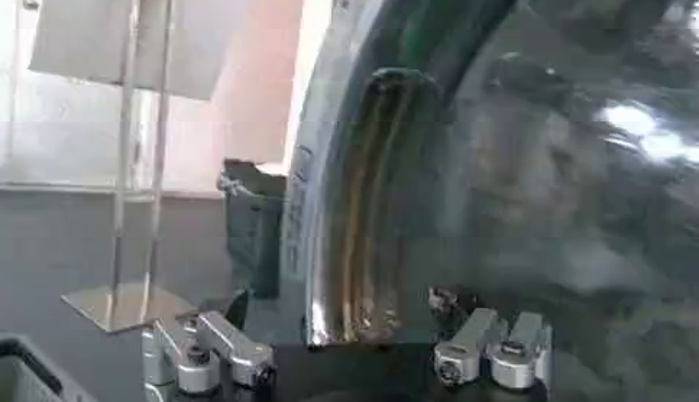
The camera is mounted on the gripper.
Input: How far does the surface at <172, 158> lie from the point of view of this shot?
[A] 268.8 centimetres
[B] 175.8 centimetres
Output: [A] 268.8 centimetres
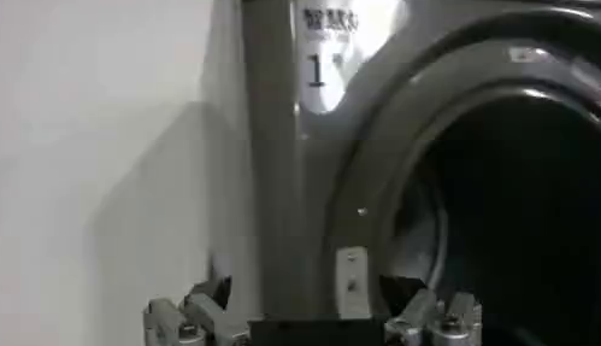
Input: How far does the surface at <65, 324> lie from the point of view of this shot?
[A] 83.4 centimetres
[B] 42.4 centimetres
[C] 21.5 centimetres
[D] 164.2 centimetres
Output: [A] 83.4 centimetres
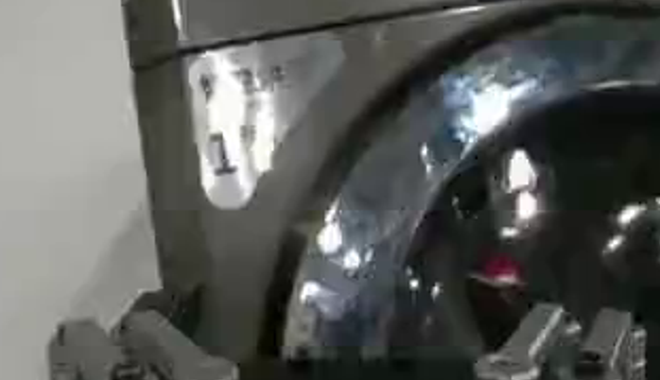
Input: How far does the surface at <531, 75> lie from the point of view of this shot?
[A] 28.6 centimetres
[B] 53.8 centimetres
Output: [B] 53.8 centimetres
